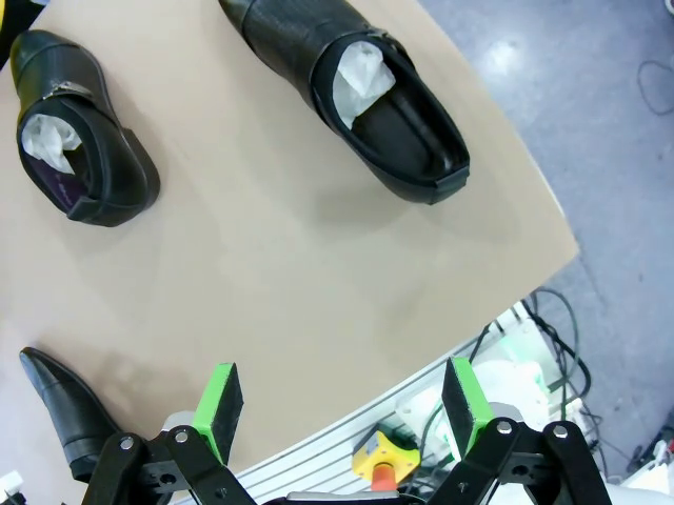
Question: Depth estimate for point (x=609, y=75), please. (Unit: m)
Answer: The photo places point (x=609, y=75) at a depth of 1.044 metres.

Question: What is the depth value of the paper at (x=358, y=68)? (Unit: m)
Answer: Looking through the camera, the paper at (x=358, y=68) is about 0.233 metres away.

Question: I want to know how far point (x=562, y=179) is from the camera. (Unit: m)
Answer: In this image, the depth of point (x=562, y=179) is roughly 1.163 metres.

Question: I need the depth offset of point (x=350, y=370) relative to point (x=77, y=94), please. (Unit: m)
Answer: From the viewpoint, point (x=350, y=370) is farther than point (x=77, y=94) by approximately 0.135 metres.

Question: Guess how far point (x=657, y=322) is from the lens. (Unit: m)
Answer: From the look of it, point (x=657, y=322) is 1.287 metres from the camera.

